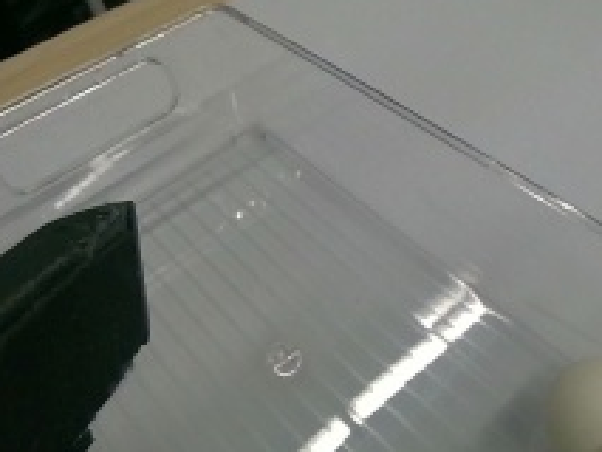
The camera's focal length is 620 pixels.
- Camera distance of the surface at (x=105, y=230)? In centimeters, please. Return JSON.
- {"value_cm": 8.1}
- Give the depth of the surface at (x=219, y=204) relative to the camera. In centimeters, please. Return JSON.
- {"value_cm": 32.1}
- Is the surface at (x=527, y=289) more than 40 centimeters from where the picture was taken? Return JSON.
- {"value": false}
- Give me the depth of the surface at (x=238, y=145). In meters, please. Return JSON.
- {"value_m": 0.349}
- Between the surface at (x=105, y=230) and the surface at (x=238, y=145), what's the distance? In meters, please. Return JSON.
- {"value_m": 0.272}
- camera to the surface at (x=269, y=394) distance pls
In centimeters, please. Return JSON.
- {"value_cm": 25.1}
